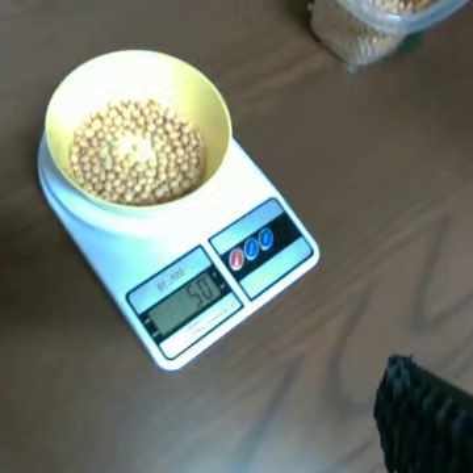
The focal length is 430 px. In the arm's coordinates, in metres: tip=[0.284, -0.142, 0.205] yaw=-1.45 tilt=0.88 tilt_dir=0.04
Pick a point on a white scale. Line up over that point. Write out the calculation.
White scale: at (192, 264)
Going straight down, the gripper lands at: (145, 413)
Offset right in the image ~ 0.028 m
Offset up in the image ~ 0.100 m
Image right, in the arm's axes = (cos(yaw), sin(yaw)) = (cos(-1.45), sin(-1.45)) = (0.121, -0.993)
Image up, in the arm's axes = (-sin(yaw), cos(yaw)) = (0.993, 0.121)
Move = offset right * image right + offset up * image up = 0.028 * (0.121, -0.993) + 0.100 * (0.993, 0.121) = (0.103, -0.016) m
Target = tip + move = (0.284, -0.142) + (0.103, -0.016) = (0.387, -0.158) m
Distance to move = sqrt(0.103**2 + (-0.016)**2) = 0.104 m
Lined up before moving (within 0.02 m)? 0.104 >= 0.02, so no
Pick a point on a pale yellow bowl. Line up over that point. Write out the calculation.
Pale yellow bowl: at (124, 74)
Going straight down, the gripper lands at: (145, 413)
Offset right in the image ~ -0.029 m
Offset up in the image ~ 0.221 m
Image right, in the arm's axes = (cos(yaw), sin(yaw)) = (cos(-1.45), sin(-1.45)) = (0.121, -0.993)
Image up, in the arm's axes = (-sin(yaw), cos(yaw)) = (0.993, 0.121)
Move = offset right * image right + offset up * image up = -0.029 * (0.121, -0.993) + 0.221 * (0.993, 0.121) = (0.216, 0.056) m
Target = tip + move = (0.284, -0.142) + (0.216, 0.056) = (0.500, -0.086) m
Distance to move = sqrt(0.216**2 + 0.056**2) = 0.223 m
Lined up before moving (within 0.02 m)? 0.223 >= 0.02, so no
